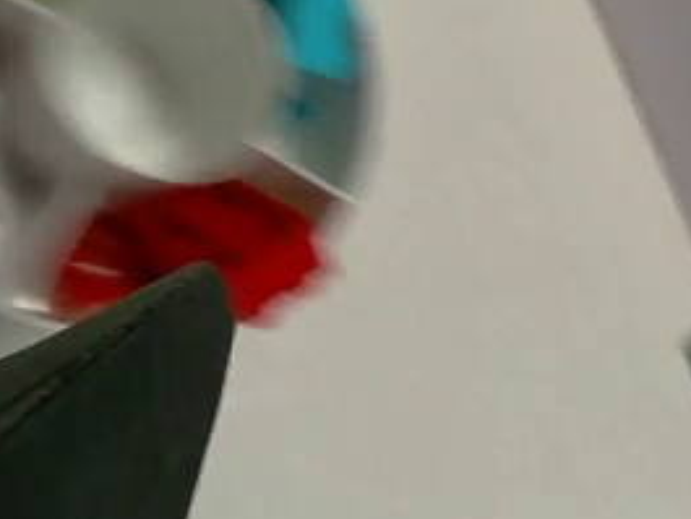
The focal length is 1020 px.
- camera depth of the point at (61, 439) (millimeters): 107
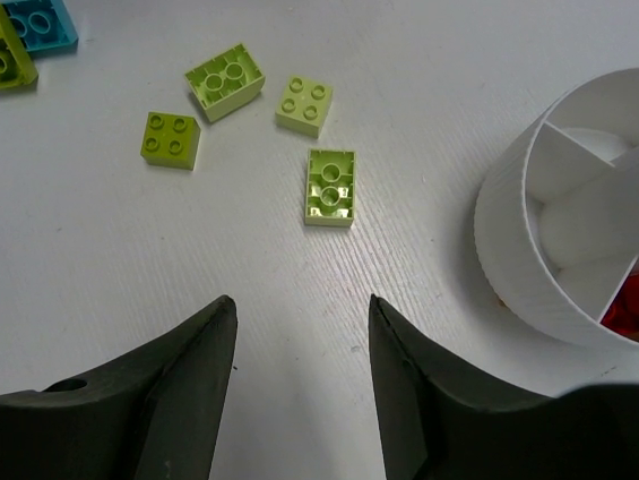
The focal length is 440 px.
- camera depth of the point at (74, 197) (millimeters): 311
